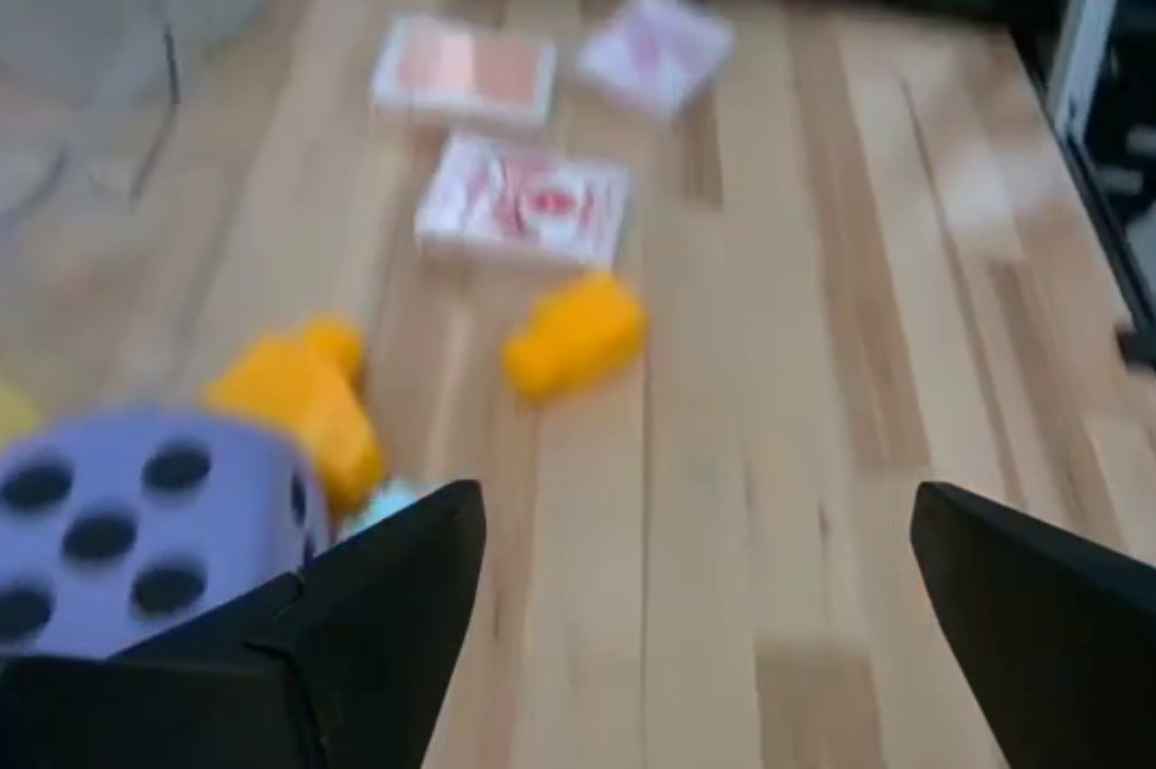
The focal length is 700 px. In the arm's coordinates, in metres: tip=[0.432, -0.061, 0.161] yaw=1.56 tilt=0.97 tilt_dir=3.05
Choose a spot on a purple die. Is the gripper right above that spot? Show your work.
Purple die: at (113, 530)
Where the gripper would land: (617, 722)
Offset right in the image ≈ -0.138 m
Offset up in the image ≈ 0.027 m
Image right, in the arm's axes = (cos(yaw), sin(yaw)) = (cos(1.56), sin(1.56)) = (0.011, 1.000)
Image up, in the arm's axes = (-sin(yaw), cos(yaw)) = (-1.000, 0.011)
Move = offset right * image right + offset up * image up = -0.138 * (0.011, 1.000) + 0.027 * (-1.000, 0.011) = (-0.029, -0.138) m
Target = tip + move = (0.432, -0.061) + (-0.029, -0.138) = (0.403, -0.199) m
Length of the move = sqrt((-0.029)^2 + (-0.138)^2) = 0.141 m
Lined up (within 0.02 m)? 0.141 >= 0.02, so no
